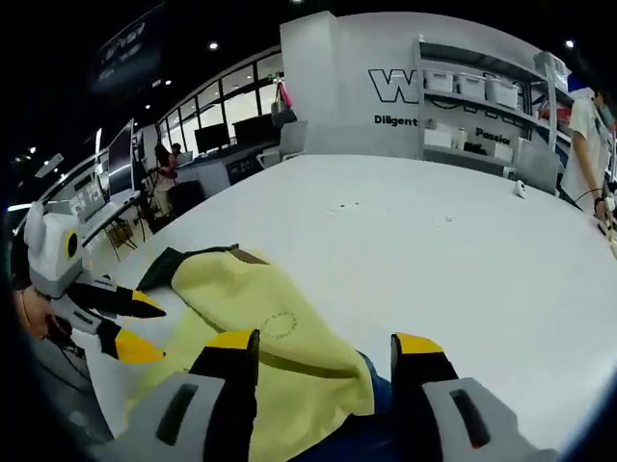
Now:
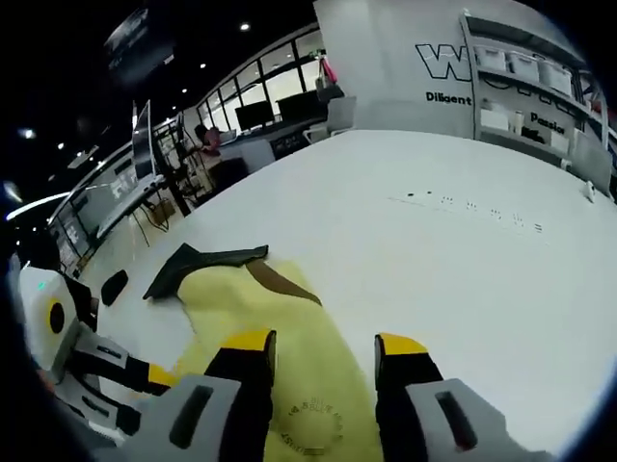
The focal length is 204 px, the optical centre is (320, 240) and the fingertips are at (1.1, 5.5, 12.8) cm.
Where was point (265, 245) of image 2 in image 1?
[236, 244]
